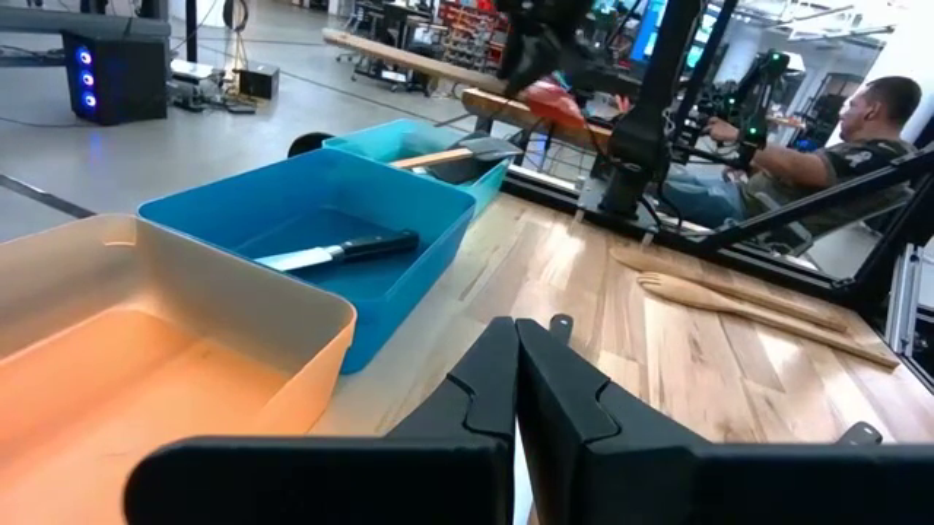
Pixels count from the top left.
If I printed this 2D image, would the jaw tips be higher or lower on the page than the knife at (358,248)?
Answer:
In the 2D image, the jaw tips appear lower than the knife at (358,248).
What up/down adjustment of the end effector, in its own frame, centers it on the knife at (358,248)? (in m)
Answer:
The up/down offset of the knife at (358,248) from the tool axis, in the gripper's own frame, is 0.083 meters down.
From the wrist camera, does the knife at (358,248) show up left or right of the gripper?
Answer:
From what I can see, left.
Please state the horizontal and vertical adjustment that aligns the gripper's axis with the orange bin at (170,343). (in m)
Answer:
You'd move 0.207 meters to the left and 0.096 meters down.
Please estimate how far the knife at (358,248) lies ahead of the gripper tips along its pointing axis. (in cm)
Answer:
33.8 centimeters forward.
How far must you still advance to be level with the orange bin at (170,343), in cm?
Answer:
Roughly 17.4 centimeters ahead of the tips.
